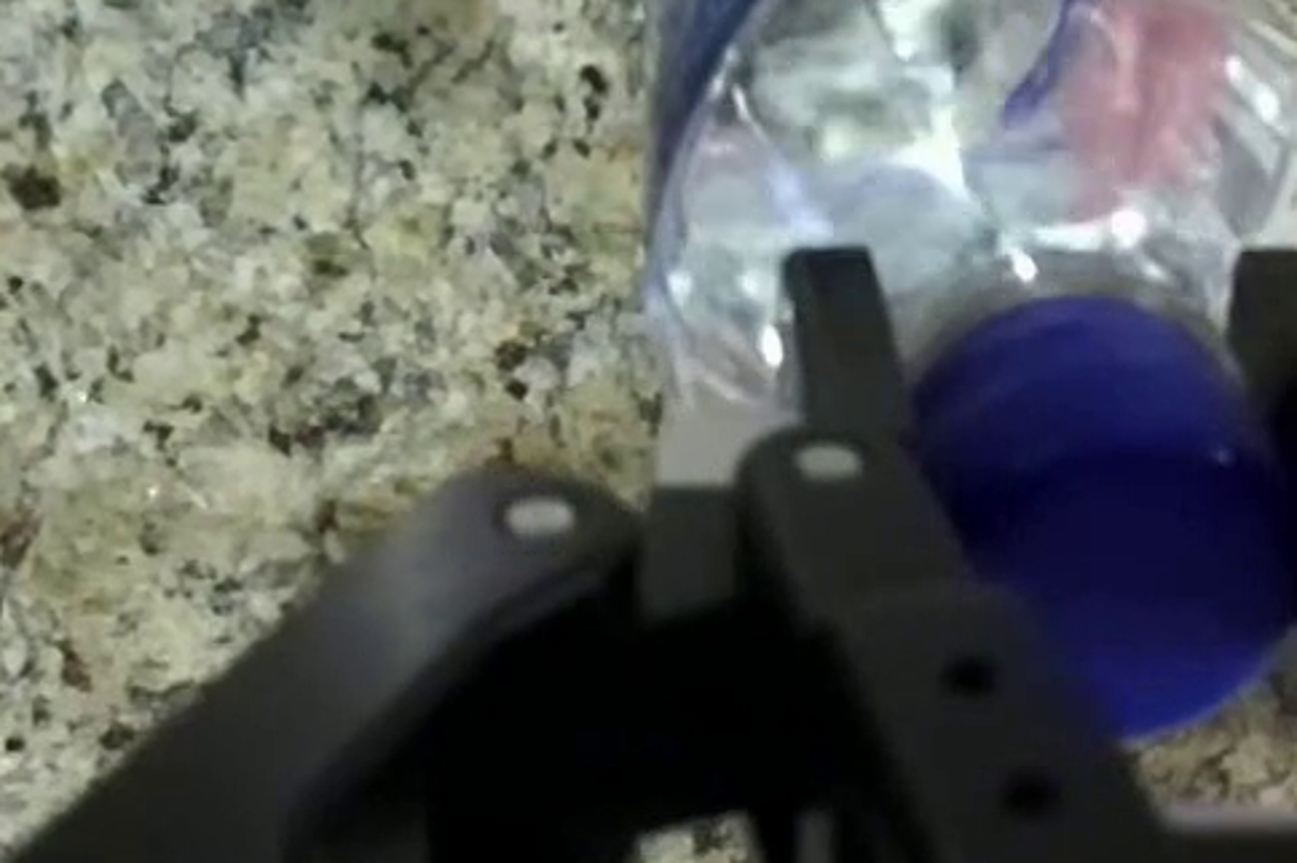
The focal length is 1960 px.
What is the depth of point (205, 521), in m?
0.344
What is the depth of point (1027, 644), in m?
0.100
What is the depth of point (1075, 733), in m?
0.093
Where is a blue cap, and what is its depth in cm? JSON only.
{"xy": [1102, 475], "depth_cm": 14.1}
